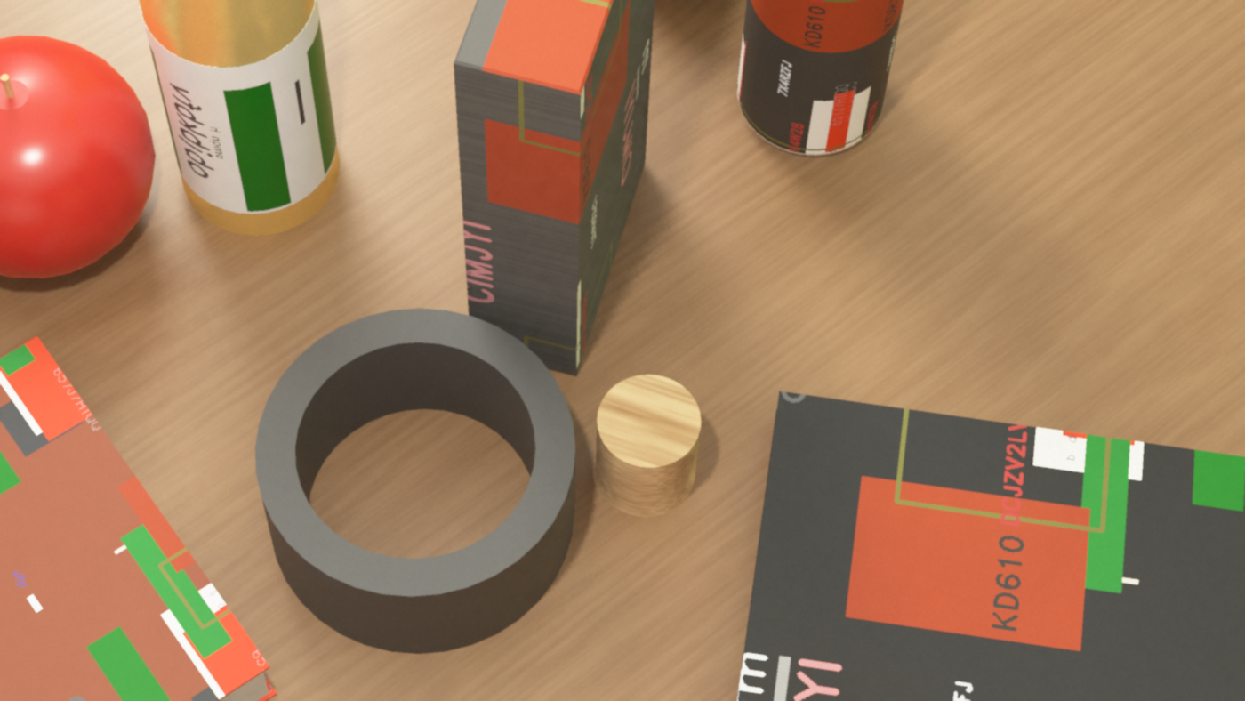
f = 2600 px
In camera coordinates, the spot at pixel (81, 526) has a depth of 83 cm.
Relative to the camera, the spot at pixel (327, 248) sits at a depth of 91 cm.
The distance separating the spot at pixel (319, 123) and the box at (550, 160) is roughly 14 cm.
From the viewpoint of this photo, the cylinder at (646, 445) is 84 cm away.
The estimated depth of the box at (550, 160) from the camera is 77 cm.
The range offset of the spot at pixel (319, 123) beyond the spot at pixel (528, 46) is 14 cm.
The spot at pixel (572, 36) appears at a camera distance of 75 cm.
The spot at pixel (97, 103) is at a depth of 86 cm.
